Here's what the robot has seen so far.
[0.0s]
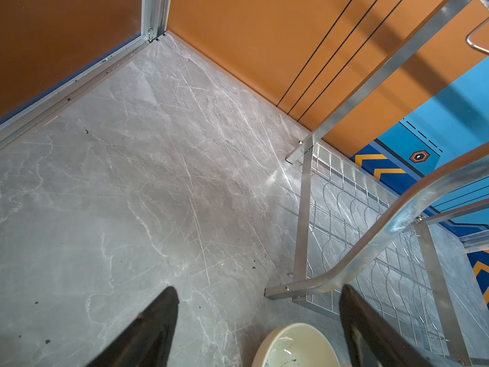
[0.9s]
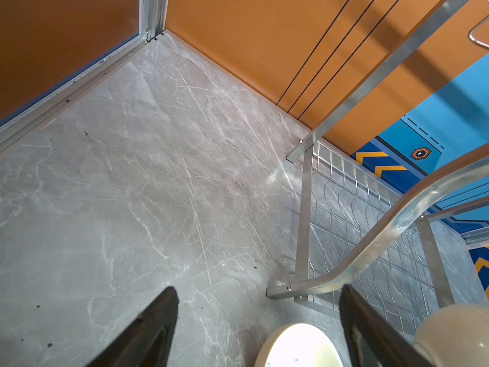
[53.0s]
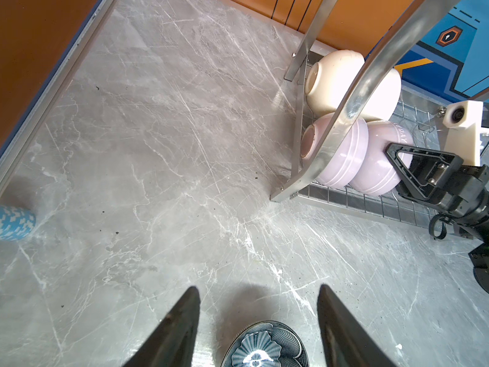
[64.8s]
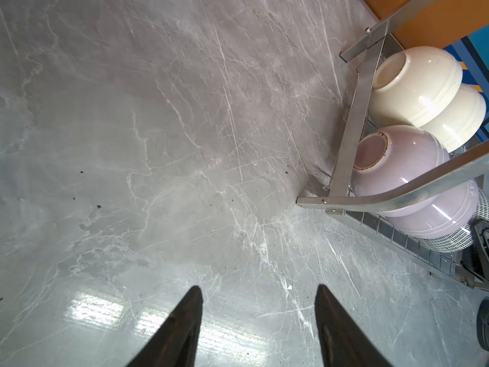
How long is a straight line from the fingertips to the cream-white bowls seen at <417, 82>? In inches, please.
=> 11.8 inches
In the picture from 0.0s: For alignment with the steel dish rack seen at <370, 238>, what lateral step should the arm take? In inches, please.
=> 3.9 inches to the right
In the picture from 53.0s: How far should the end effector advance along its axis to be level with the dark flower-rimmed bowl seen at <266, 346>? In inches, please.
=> 3.7 inches
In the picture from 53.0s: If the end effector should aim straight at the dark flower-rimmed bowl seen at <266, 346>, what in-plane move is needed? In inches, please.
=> 0.3 inches to the right, 9.2 inches down
